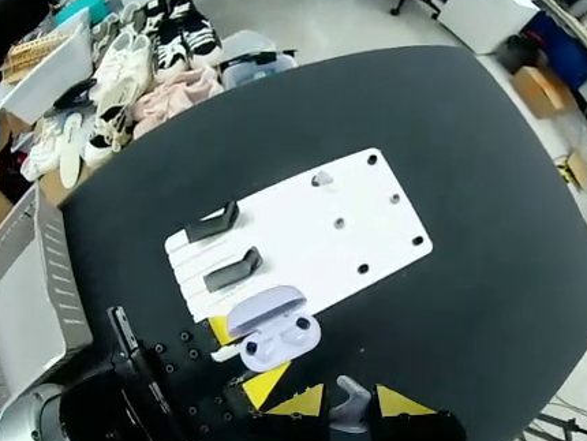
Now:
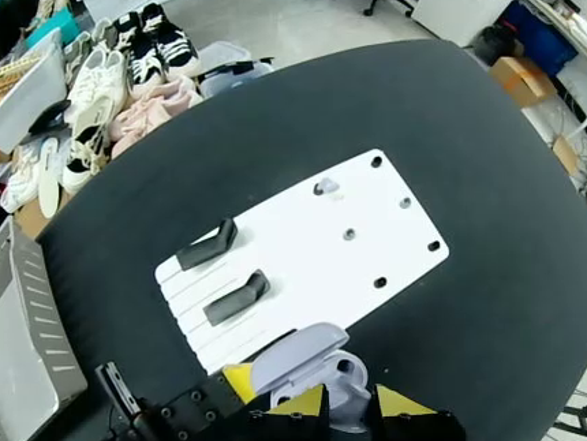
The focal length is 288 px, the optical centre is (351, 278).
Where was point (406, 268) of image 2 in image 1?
[388, 258]
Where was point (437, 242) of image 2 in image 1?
[421, 237]
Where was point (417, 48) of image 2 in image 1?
[430, 54]
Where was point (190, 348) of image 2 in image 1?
[189, 312]
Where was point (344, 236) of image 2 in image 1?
[334, 225]
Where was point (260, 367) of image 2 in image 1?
[235, 313]
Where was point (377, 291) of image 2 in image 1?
[359, 276]
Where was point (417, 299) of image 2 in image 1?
[397, 288]
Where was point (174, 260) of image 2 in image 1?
[182, 233]
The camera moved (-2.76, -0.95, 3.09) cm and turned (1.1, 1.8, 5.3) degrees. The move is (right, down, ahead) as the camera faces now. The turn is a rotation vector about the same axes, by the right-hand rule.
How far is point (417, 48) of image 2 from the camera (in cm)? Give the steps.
In image 1: (430, 54)
Lens distortion: too large to triangulate
Depth by eye ≈ 40.7 cm
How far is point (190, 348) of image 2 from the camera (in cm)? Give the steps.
In image 1: (189, 312)
Lens distortion: too large to triangulate
Depth by eye ≈ 25.8 cm
